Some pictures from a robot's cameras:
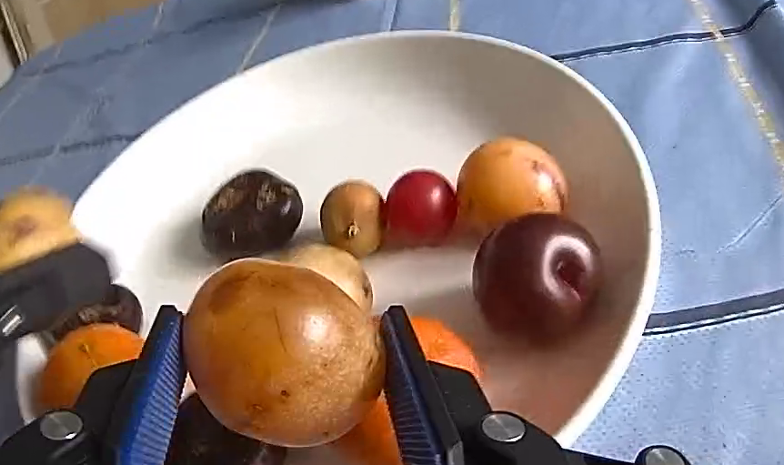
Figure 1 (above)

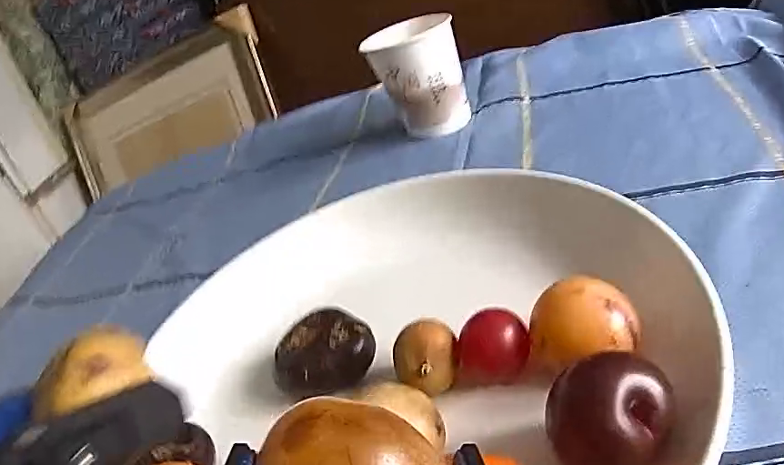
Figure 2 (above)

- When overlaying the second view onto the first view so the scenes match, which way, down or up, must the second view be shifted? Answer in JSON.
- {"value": "up"}
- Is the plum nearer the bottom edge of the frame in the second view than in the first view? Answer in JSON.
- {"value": "yes"}
